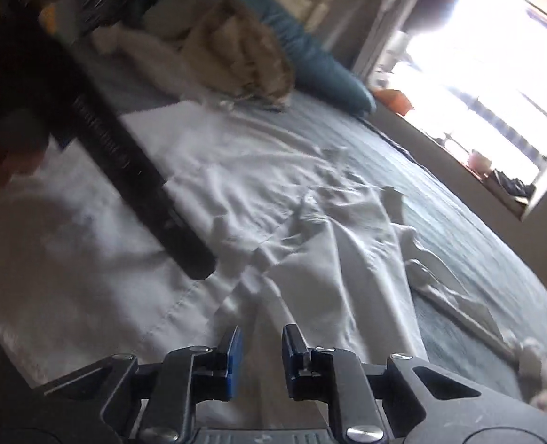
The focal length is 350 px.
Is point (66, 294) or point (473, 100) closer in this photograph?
point (66, 294)

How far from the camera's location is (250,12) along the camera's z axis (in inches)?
29.21

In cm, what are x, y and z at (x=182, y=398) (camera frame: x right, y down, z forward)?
(-2.0, 3.8, 6.7)

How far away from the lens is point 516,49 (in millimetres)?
2085

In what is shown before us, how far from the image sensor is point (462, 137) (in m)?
2.57

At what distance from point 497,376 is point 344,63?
220.5 cm

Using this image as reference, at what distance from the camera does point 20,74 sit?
105 millimetres

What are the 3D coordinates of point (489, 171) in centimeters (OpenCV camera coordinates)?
(147.0, -37.3, 206.0)

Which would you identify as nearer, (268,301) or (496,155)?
(268,301)

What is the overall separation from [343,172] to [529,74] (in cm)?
268.9

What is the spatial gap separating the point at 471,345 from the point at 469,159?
7.686 feet

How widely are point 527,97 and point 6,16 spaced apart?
3.16m

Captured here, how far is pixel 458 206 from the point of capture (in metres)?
1.19

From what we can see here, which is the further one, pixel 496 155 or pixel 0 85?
pixel 496 155

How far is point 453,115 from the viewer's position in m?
2.58

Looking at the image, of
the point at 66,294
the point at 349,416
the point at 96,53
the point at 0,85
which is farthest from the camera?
the point at 96,53

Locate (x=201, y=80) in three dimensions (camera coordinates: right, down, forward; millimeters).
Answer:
(-145, -292, 672)

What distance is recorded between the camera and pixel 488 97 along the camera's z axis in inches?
94.16

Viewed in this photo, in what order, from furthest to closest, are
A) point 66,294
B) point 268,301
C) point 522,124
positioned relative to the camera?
point 522,124 > point 268,301 > point 66,294

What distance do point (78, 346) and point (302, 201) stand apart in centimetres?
29.6

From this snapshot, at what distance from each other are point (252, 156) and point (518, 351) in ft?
1.52

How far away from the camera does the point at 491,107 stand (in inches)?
94.27

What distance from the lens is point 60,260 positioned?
181 mm
